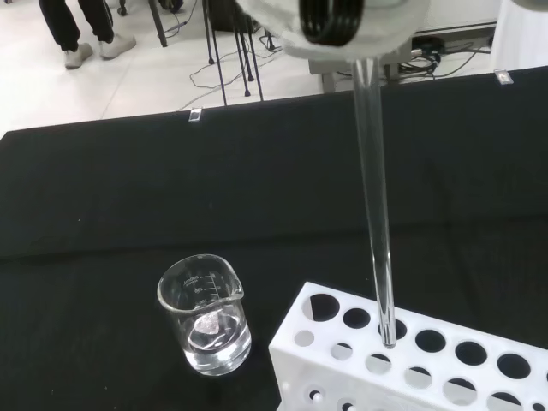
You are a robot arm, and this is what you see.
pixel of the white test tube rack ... (412, 360)
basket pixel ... Can't see any basket.
